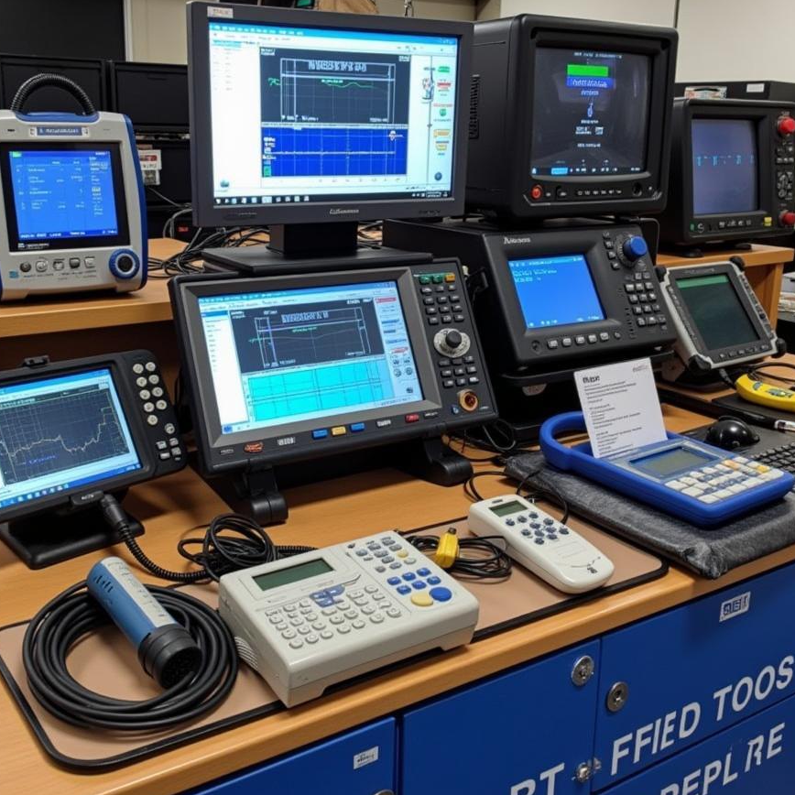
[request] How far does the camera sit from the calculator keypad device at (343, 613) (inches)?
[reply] 51.4 inches from the camera.
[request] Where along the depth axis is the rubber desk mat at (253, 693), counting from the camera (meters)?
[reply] 1.271 meters from the camera.
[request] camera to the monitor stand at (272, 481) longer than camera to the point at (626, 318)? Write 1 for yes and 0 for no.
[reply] 0
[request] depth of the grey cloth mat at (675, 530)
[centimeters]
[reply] Estimated at 151.2 centimeters.
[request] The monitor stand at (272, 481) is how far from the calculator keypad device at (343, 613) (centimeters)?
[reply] Roughly 29.9 centimeters.
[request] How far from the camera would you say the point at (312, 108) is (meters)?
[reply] Around 1.618 meters.
